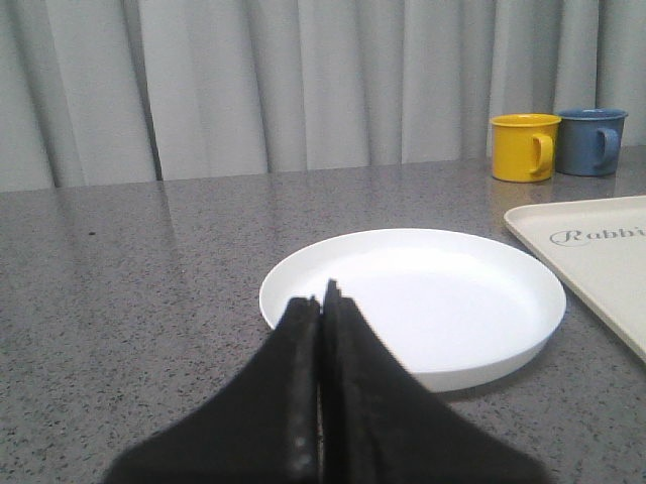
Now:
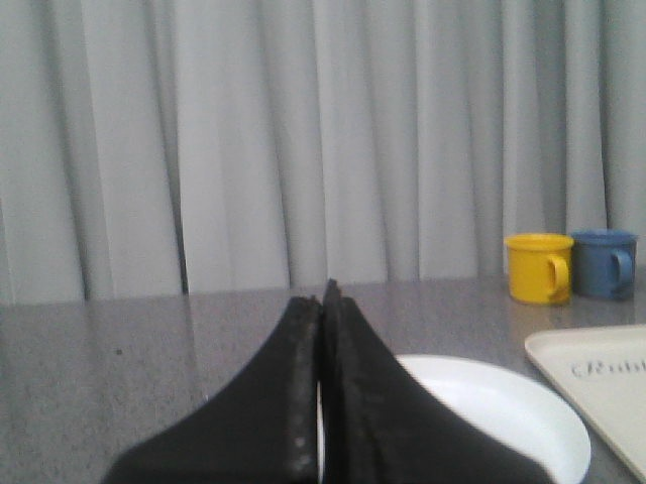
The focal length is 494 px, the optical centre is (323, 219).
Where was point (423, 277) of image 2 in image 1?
[405, 161]
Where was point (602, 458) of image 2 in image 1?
[576, 312]
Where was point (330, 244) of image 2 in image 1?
[309, 127]
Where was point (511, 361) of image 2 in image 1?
[489, 232]
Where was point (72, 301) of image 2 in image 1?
[40, 189]
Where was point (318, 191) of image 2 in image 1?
[295, 68]
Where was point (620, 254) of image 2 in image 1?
[607, 130]
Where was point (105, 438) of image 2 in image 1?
[79, 308]
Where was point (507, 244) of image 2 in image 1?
[492, 123]
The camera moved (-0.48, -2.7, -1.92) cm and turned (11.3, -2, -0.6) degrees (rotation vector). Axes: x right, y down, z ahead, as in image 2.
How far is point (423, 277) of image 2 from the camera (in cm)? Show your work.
Same point in image 1: (405, 161)
Lens distortion: small
Corrected for the turn = (405, 161) rotated by (-11.3, 2, 0.6) degrees = (423, 260)
Disparity in y = 260 - 277 = -17 px
Pixels from centre = 260 - 219 = 41 px
Depth = (focal length × move down - pixels from centre × move ahead) / disparity = (494 × (-2.7) - 41 × (-1.92)) / (-17) = (-1333.8 - (-78.72)) / (-17) = -1255.08 / (-17) = 73.8 cm
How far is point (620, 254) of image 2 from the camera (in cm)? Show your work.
Same point in image 1: (607, 130)
Lens distortion: small
Corrected for the turn = (607, 130) rotated by (-11.3, 2, 0.6) degrees = (626, 231)
Disparity in y = 231 - 254 = -23 px
Pixels from centre = 231 - 219 = 12 px
Depth = (focal length × move down - pixels from centre × move ahead) / disparity = (494 × (-2.7) - 12 × (-1.92)) / (-23) = (-1333.8 - (-23.04)) / (-23) = -1310.76 / (-23) = 57.0 cm
